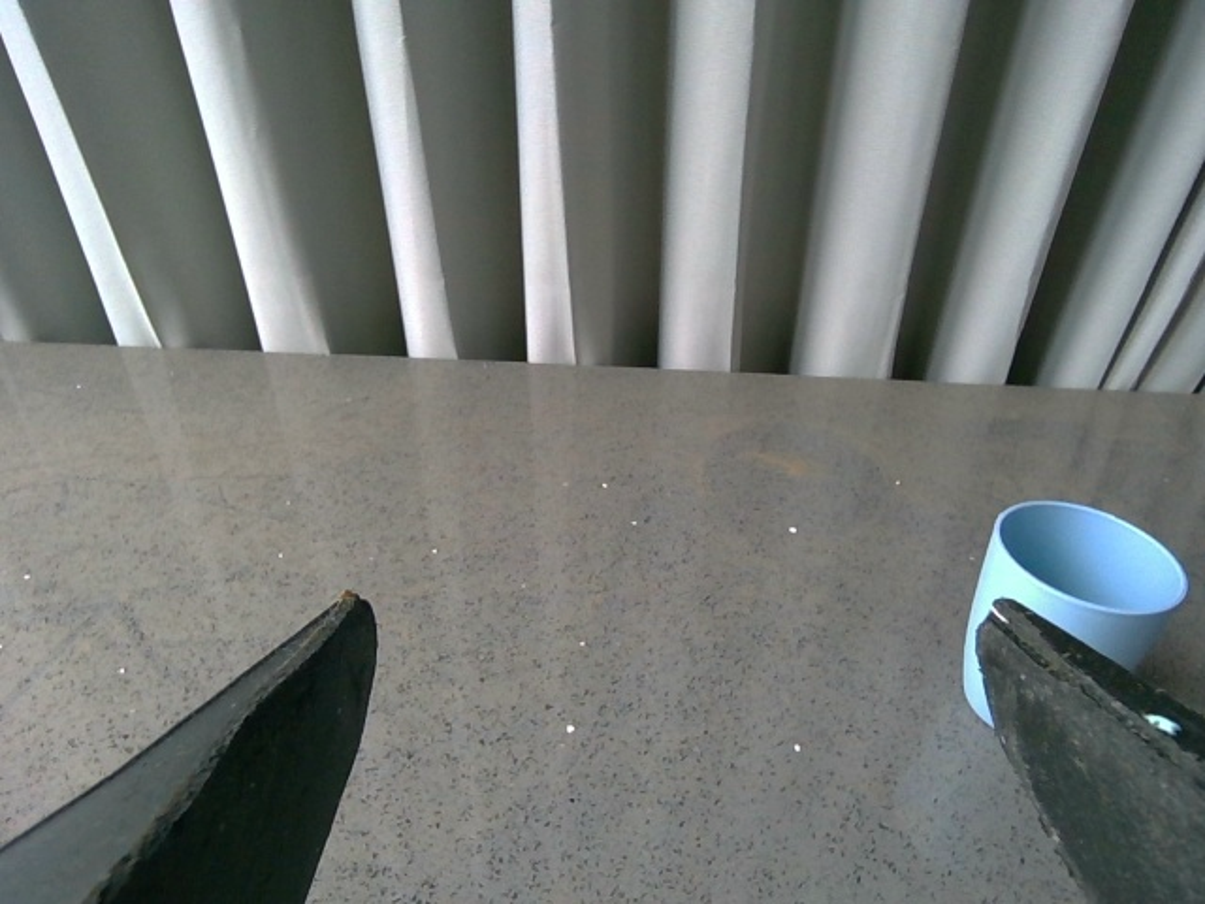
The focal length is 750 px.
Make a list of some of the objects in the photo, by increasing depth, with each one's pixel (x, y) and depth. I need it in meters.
- light blue cup: [1091, 573]; 0.367 m
- white curtain: [944, 191]; 0.646 m

